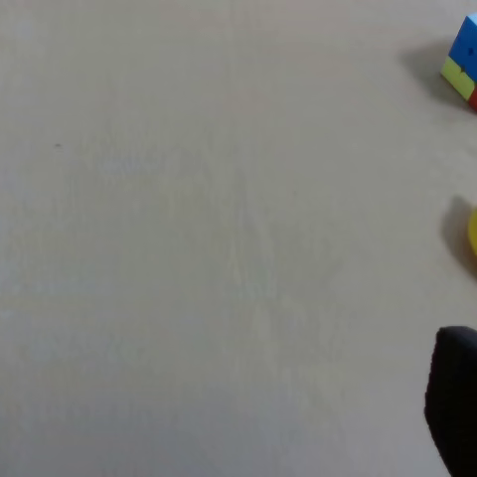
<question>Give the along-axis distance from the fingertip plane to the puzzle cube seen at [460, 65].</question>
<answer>about 38.1 centimetres</answer>
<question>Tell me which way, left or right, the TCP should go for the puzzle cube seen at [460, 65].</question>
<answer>right</answer>
